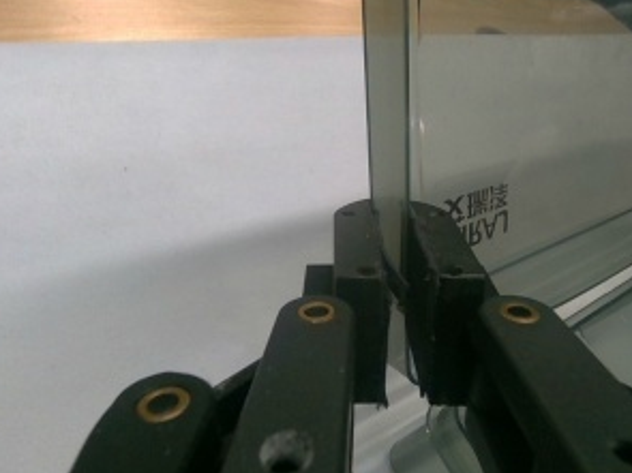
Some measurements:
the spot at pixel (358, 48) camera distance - 26 cm.
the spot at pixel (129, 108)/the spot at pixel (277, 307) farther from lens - The spot at pixel (129, 108).
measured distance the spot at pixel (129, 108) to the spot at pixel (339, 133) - 9 cm.
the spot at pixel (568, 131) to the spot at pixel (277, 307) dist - 13 cm.
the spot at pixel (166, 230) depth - 15 cm.
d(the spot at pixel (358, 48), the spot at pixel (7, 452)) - 24 cm.
